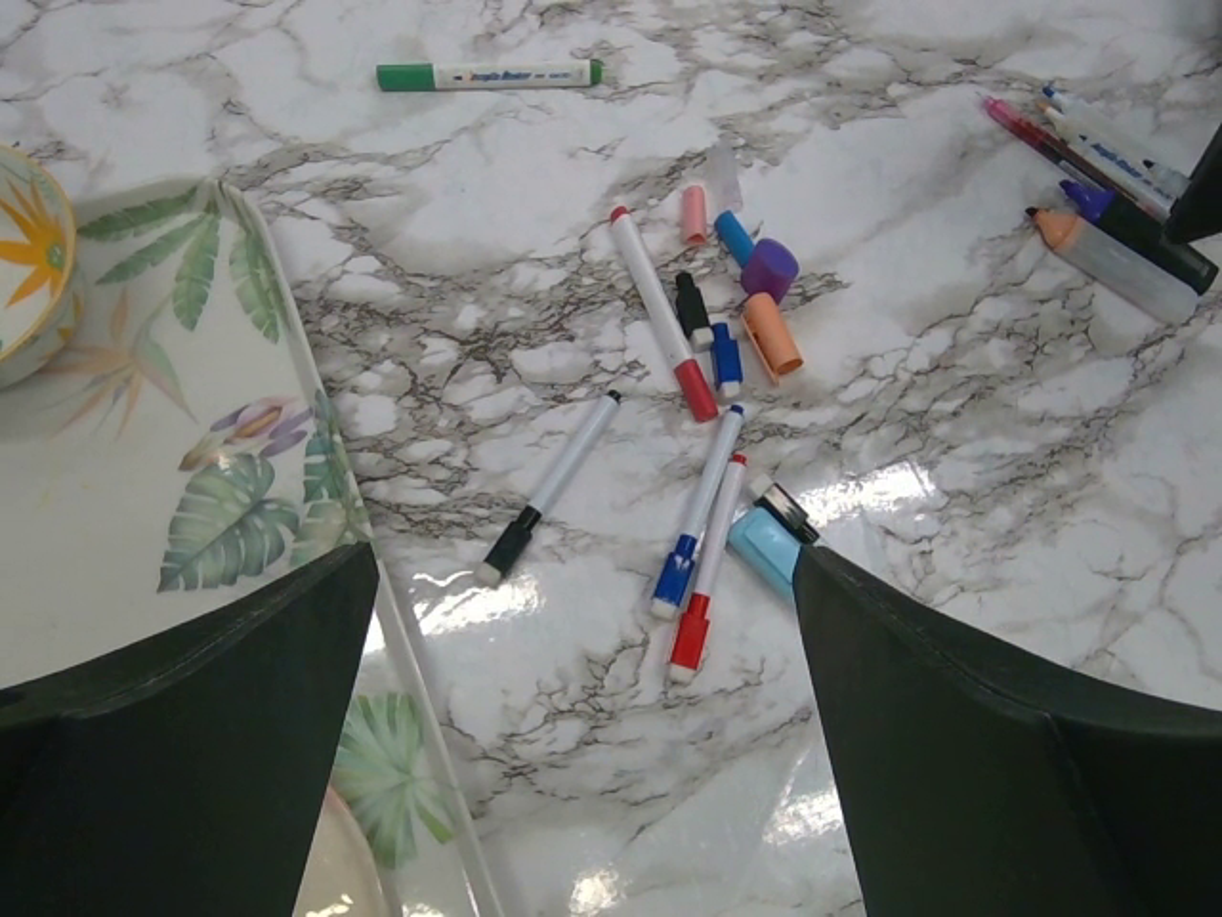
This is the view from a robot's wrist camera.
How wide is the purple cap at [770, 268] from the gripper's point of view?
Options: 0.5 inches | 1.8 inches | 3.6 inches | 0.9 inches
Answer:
0.9 inches
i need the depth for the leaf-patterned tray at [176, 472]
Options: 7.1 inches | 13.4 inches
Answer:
13.4 inches
